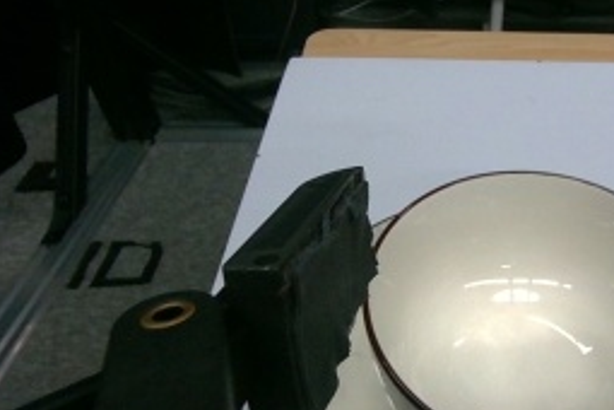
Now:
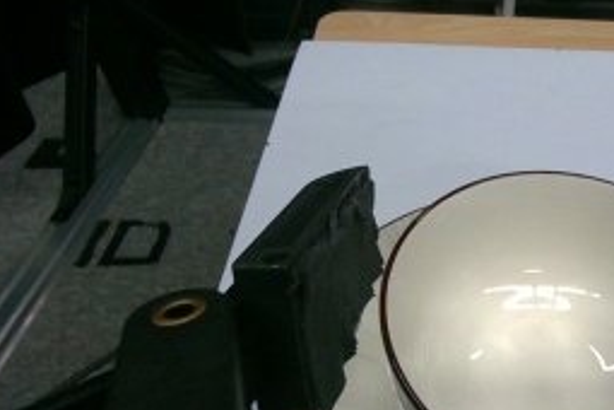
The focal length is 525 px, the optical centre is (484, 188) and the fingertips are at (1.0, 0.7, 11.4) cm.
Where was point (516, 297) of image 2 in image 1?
[495, 291]
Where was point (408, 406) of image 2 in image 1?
[394, 392]
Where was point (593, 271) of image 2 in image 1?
[567, 264]
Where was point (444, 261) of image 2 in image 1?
[424, 257]
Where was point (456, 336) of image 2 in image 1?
[437, 327]
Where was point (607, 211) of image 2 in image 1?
[580, 207]
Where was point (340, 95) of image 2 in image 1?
[328, 109]
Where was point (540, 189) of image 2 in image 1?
[516, 188]
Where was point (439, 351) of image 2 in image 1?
[422, 342]
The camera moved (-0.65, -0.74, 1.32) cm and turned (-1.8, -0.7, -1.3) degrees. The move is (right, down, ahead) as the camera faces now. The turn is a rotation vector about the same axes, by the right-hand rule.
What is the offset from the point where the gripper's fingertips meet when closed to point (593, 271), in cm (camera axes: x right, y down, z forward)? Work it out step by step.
In image 1: (567, 264)
Lens distortion: small
With the camera's turn undone = (567, 264) rotated by (1.8, 0.7, 1.3) degrees = (572, 249)
Shift in y = 249 − 271 = -22 px
Pixels from centre = 249 − 188 = 61 px
Depth = (focal length × move down − pixels from centre × move ahead) ÷ shift = (525 × (-0.74) − 61 × 1.32) ÷ (-22) = (-388.5 − 80.52) ÷ (-22) = -469.02 ÷ (-22) = 21.3 cm
Right of the camera = (x − centre x) × depth ÷ focal length = (593 − 484) × 21.3 ÷ 525 = 4.4 cm
Down from the camera = (y − centre y) × depth ÷ focal length = (271 − 188) × 21.3 ÷ 525 = 3.4 cm
Offset = (right, down, depth) − fingertips = (4.4, 3.4, 21.3) − (1.0, 0.7, 11.4) = (3.4, 2.7, 9.9) cm
Between the fingers? no
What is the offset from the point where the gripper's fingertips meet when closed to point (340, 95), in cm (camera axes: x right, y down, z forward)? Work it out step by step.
In image 1: (328, 109)
Lens distortion: small
With the camera's turn undone = (328, 109) rotated by (1.8, 0.7, 1.3) degrees = (336, 89)
Shift in y = 89 − 95 = -6 px, too small to triangulate
Estimated depth ≈ 35.0 cm
Right of the camera = (x − centre x) × depth ÷ focal length = (340 − 484) × 35.0 ÷ 525 = -9.6 cm
Down from the camera = (y − centre y) × depth ÷ focal length = (95 − 188) × 35.0 ÷ 525 = -6.2 cm
Offset = (right, down, depth) − fingertips = (-9.6, -6.2, 35.0) − (1.0, 0.7, 11.4) = (-10.6, -6.9, 23.6) cm
Between the fingers? no
